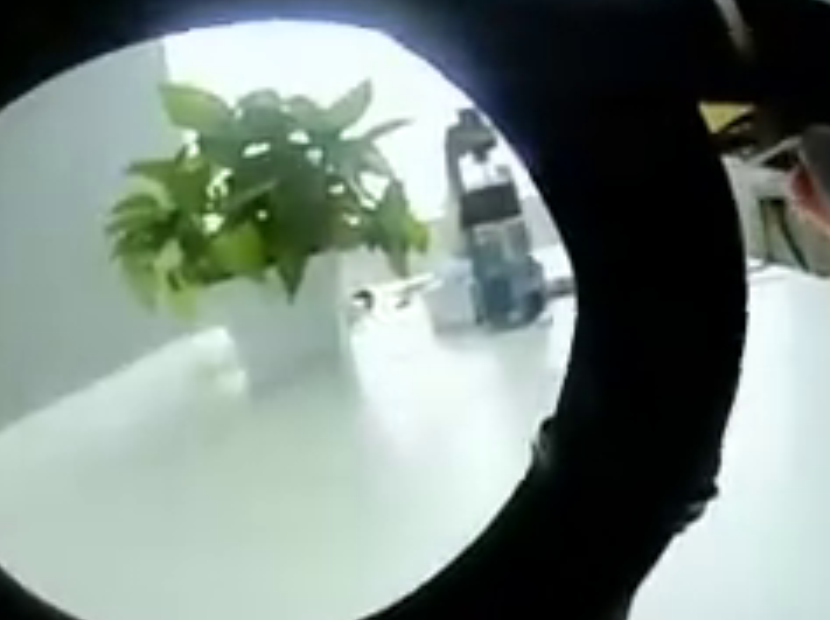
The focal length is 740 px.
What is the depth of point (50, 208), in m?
2.324
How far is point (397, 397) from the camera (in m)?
0.623
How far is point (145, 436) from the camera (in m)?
0.721
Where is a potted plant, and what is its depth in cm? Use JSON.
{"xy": [274, 183], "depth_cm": 73.7}
